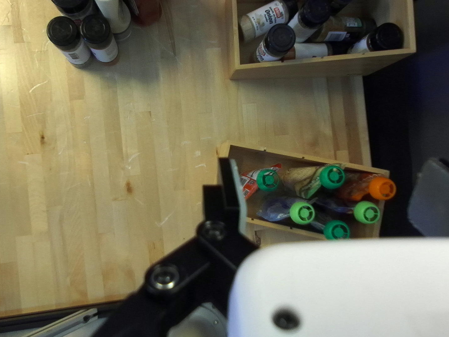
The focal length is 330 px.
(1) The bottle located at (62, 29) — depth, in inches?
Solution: The distance from the camera to the bottle located at (62, 29) is 18.9 inches.
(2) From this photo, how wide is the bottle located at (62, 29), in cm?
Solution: The real width of the bottle located at (62, 29) is roughly 3.9 centimetres.
